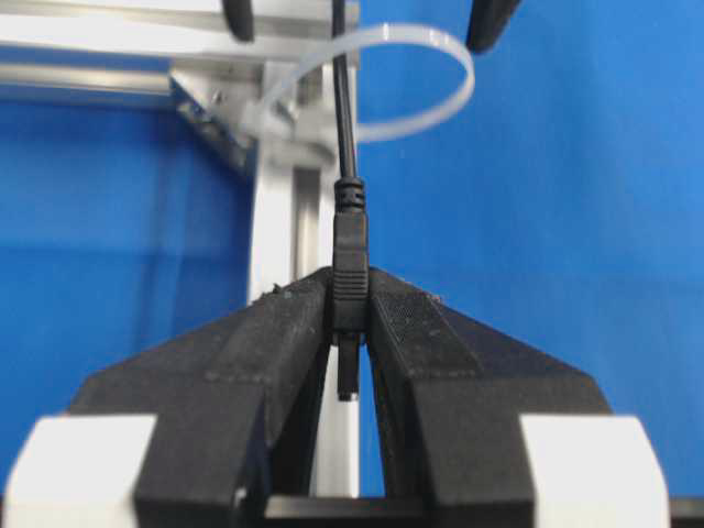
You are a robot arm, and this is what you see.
In the comparison between point (209, 418) and point (366, 64), the closer to the camera is point (209, 418).
Checking point (96, 50) against point (166, 392), the one with less depth is point (166, 392).
From the lens, point (451, 418) is about 2.7 inches away.
Point (366, 64) and point (166, 392) sit about 8.1 inches from each other.
Of the two, point (595, 255) and point (585, 444), the farther is point (595, 255).
The straight-line distance between point (209, 418) and point (585, 444) is 1.4 inches.
